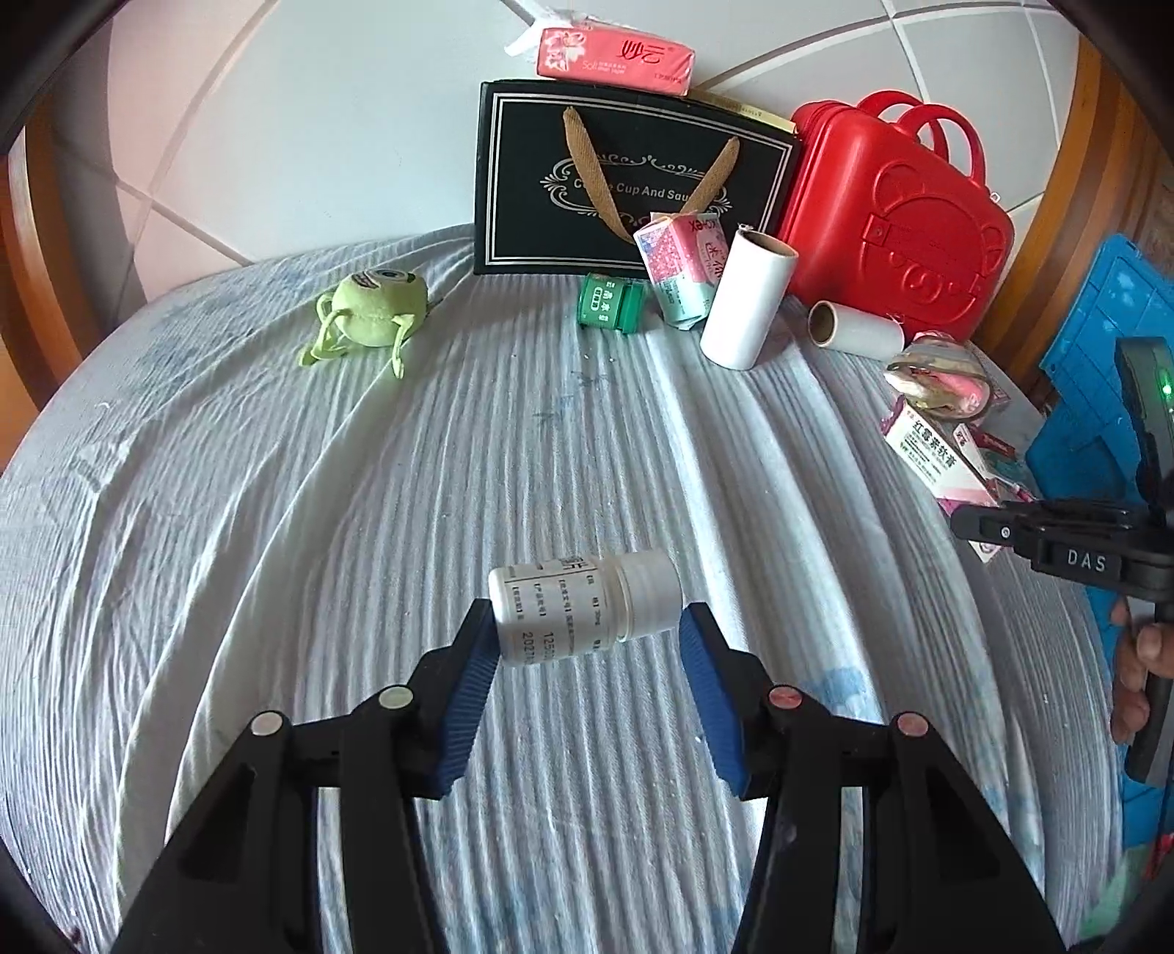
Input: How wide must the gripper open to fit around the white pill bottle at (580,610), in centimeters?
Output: I'd say 2.5 centimeters.
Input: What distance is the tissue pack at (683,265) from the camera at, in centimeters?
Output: Roughly 30.1 centimeters from the viewpoint.
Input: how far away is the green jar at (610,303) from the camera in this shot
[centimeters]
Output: Somewhere near 29.6 centimeters.
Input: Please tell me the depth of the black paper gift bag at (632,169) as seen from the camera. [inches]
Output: Its depth is about 11.8 inches.
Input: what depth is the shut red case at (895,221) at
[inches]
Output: It's 11.2 inches away.
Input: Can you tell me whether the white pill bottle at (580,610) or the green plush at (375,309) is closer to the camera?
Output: Should be the white pill bottle.
